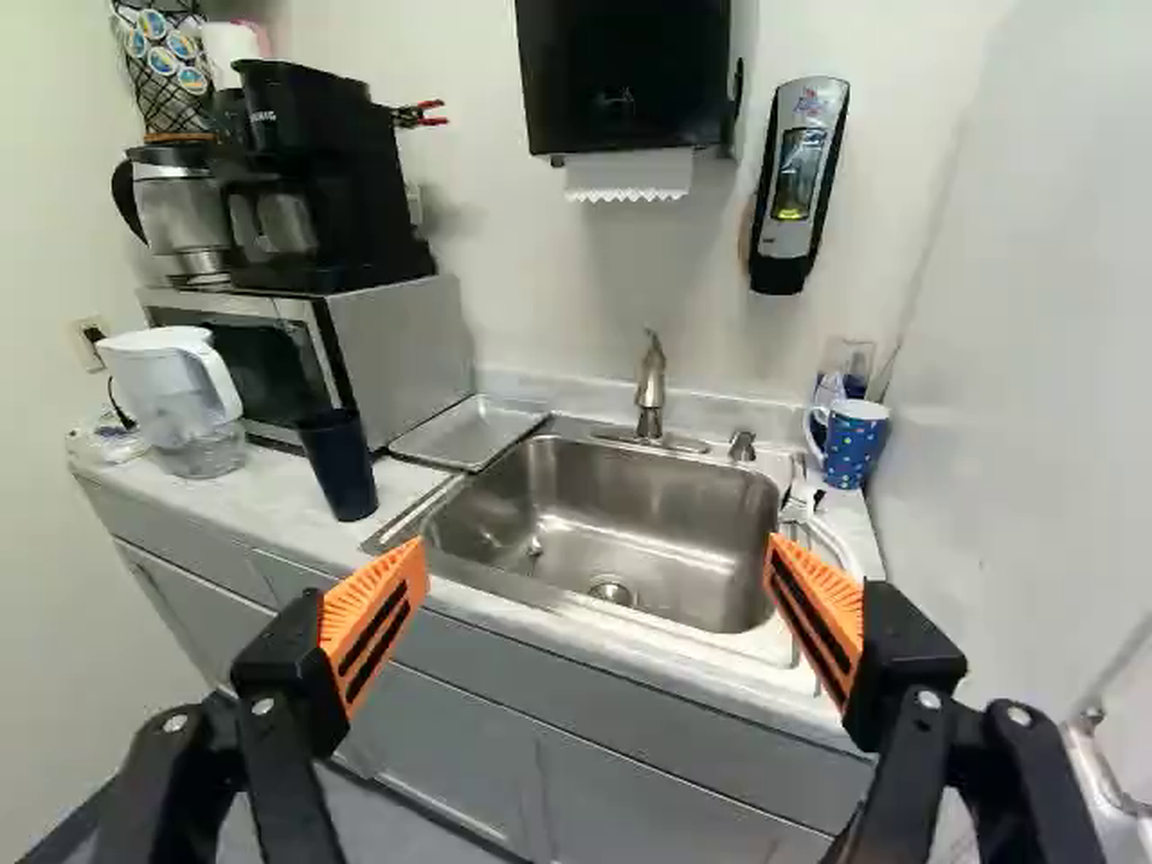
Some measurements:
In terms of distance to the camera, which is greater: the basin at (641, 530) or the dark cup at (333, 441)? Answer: the basin
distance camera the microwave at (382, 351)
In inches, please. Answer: 31.3 in
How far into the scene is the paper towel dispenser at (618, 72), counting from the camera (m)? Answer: 0.552 m
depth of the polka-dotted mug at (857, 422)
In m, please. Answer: 0.671 m
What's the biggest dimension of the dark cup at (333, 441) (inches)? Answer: 6.7 in
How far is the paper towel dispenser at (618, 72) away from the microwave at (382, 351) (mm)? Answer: 580 mm
